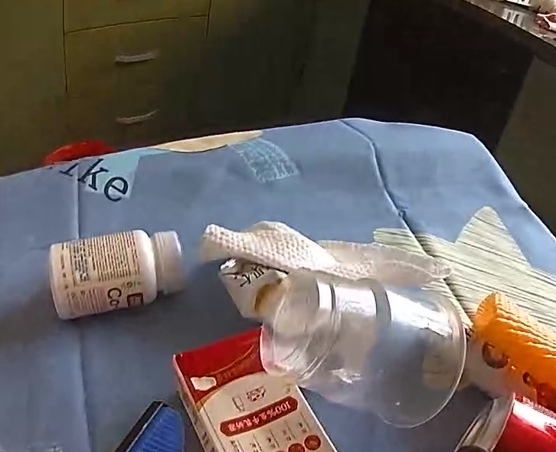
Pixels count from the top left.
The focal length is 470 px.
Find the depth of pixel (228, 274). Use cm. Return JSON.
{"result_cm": 27.2}

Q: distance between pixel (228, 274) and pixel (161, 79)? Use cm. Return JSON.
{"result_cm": 135.5}

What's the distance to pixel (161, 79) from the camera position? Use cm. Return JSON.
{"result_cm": 147.4}

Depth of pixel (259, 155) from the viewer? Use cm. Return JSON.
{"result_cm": 40.3}

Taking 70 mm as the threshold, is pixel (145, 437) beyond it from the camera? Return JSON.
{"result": true}

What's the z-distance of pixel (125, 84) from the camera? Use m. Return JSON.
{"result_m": 1.419}

